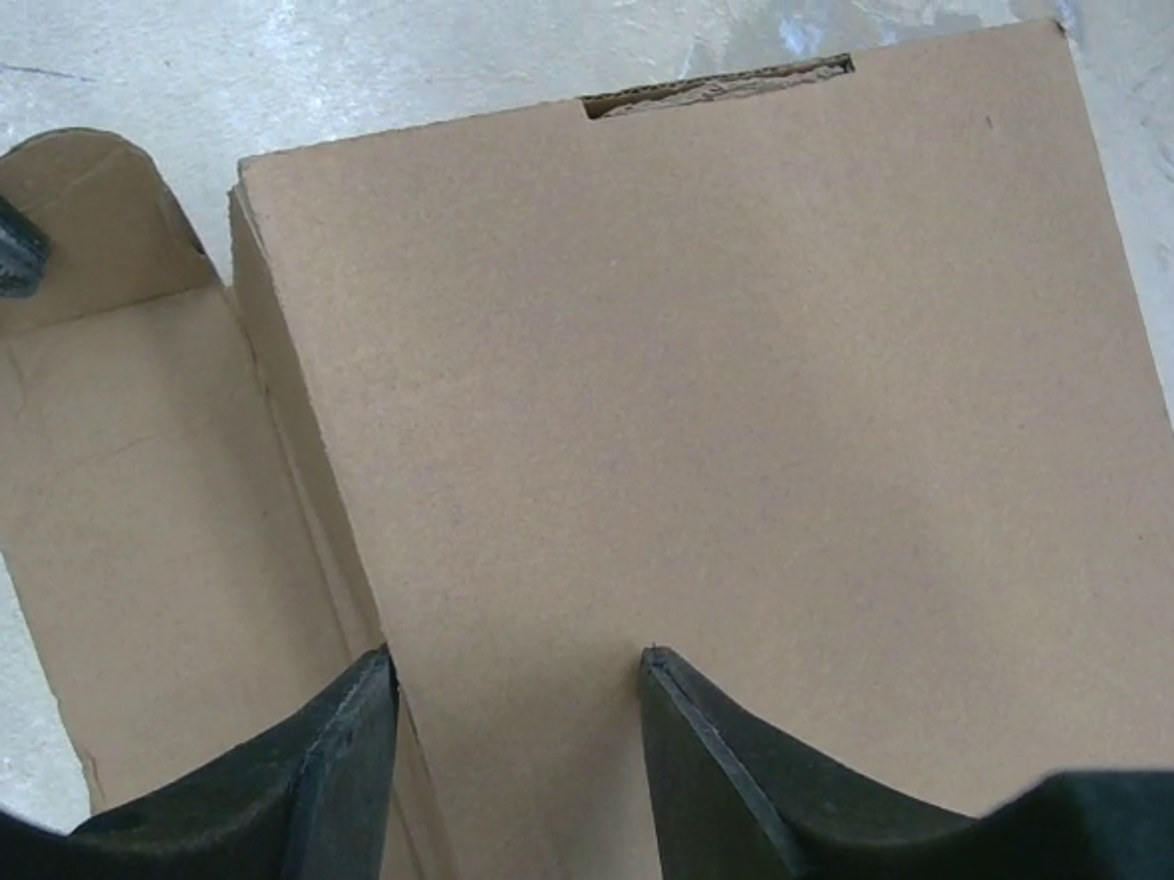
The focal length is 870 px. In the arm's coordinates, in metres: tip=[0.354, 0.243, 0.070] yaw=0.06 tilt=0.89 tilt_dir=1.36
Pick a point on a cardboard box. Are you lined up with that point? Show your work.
Cardboard box: at (700, 382)
Spot straight below the gripper: (521, 641)
Error right in the image ≈ 0.032 m
Error up in the image ≈ 0.045 m
Image right, in the arm's axes = (cos(yaw), sin(yaw)) = (cos(0.06), sin(0.06)) = (0.998, 0.060)
Image up, in the arm's axes = (-sin(yaw), cos(yaw)) = (-0.060, 0.998)
Move = error right × image right + error up × image up = 0.032 × (0.998, 0.060) + 0.045 × (-0.060, 0.998) = (0.029, 0.047) m
Goal = tip + move = (0.354, 0.243) + (0.029, 0.047) = (0.383, 0.290) m
Length of the move = √(0.029² + 0.047²) = 0.055 m
Lined up (within 0.02 m)? 0.055 ≥ 0.02, so no
